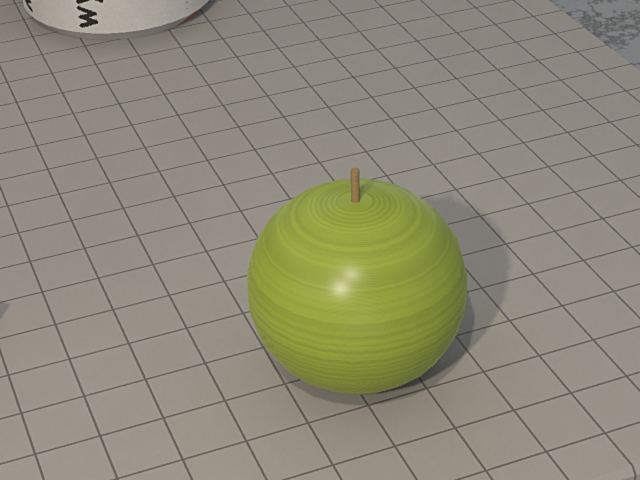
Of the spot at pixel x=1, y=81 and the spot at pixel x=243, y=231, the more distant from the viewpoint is the spot at pixel x=1, y=81.
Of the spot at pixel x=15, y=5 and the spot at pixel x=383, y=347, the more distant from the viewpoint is the spot at pixel x=15, y=5.
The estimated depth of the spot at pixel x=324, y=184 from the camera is 40.9 centimeters.
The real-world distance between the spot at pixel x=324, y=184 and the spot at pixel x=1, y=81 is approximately 22.9 centimeters.
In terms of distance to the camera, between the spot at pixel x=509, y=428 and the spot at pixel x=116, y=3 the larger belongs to the spot at pixel x=116, y=3.
